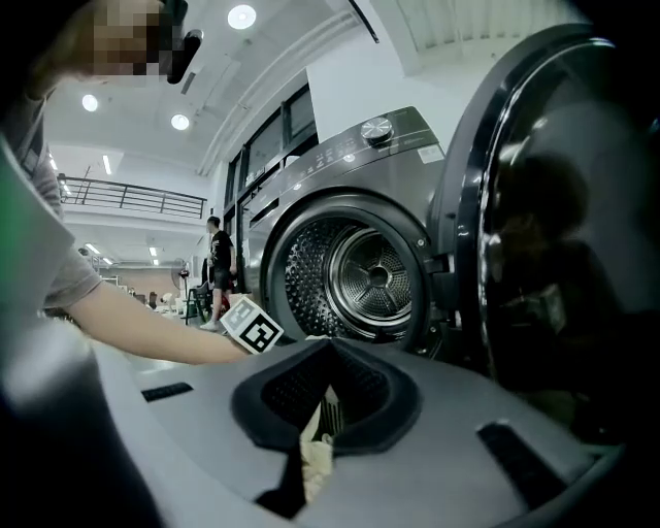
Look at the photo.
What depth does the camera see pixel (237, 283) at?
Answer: about 2.998 m
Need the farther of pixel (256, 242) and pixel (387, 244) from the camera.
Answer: pixel (387, 244)
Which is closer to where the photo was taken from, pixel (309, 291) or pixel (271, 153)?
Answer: pixel (309, 291)
